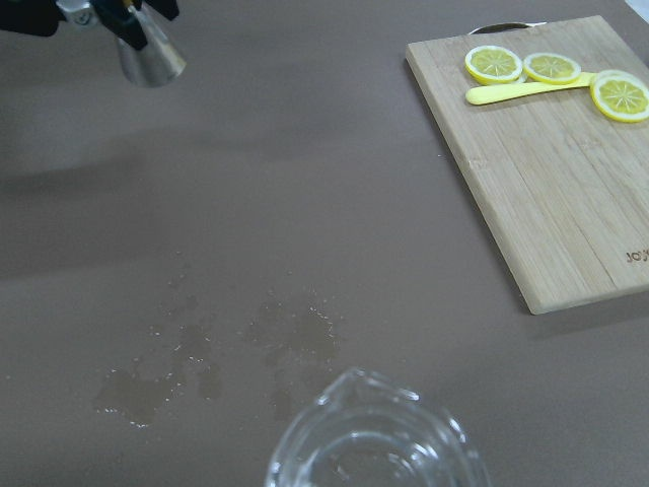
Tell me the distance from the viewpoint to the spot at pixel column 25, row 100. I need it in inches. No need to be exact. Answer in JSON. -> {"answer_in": 20}
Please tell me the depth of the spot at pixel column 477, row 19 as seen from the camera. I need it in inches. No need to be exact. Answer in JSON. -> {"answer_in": 23}
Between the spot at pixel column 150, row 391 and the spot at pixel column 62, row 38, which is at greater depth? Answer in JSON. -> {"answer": "spot at pixel column 62, row 38"}
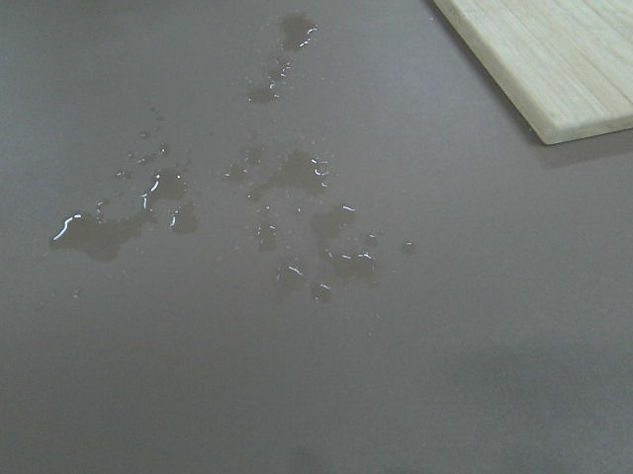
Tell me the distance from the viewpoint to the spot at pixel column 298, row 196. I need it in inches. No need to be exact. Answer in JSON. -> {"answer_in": 12}
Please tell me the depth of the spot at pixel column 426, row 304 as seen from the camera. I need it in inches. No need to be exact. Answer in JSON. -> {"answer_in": 10}
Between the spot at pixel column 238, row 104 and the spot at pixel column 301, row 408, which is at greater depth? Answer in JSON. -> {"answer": "spot at pixel column 238, row 104"}
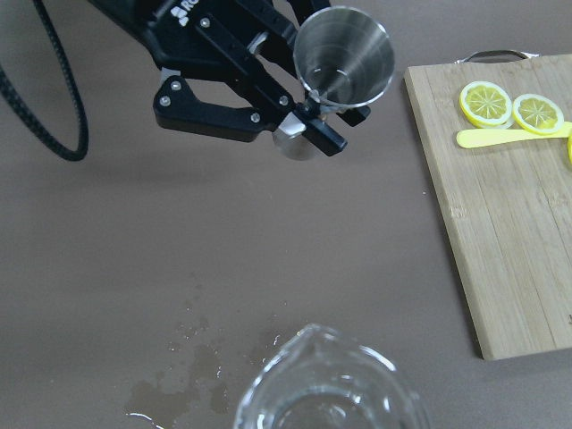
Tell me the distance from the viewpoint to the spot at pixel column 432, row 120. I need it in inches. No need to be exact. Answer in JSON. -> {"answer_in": 18}
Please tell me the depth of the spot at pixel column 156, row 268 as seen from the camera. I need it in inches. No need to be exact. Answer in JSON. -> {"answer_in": 16}
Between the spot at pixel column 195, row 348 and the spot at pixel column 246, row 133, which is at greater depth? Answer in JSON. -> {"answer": "spot at pixel column 195, row 348"}
